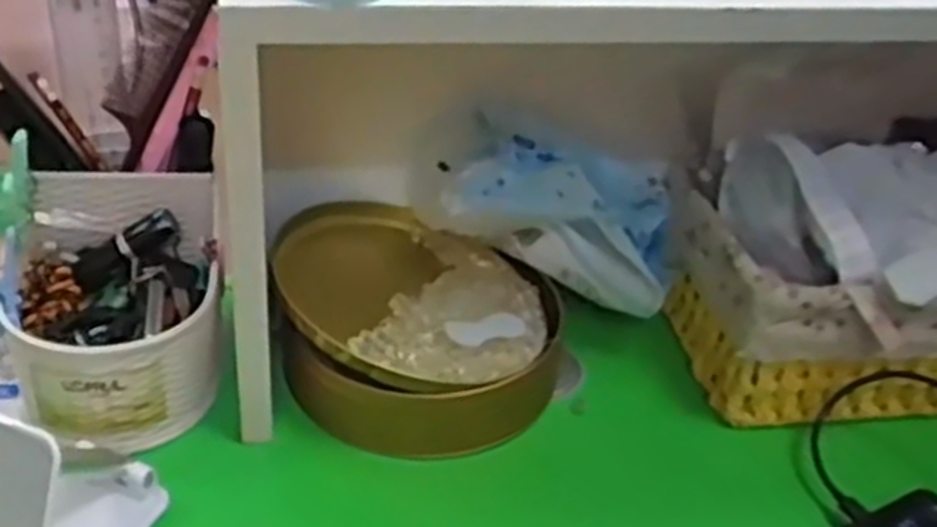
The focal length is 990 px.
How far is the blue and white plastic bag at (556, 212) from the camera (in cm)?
61.8
